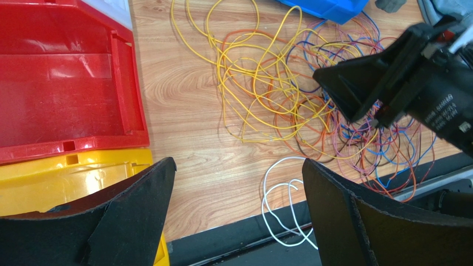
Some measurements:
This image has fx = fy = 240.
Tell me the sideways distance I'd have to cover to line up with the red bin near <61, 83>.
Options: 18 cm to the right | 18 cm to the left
18 cm to the left
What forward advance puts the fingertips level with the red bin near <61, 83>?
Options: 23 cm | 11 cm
11 cm
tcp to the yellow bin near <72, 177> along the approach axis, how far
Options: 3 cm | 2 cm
3 cm
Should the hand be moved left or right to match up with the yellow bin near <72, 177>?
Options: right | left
left
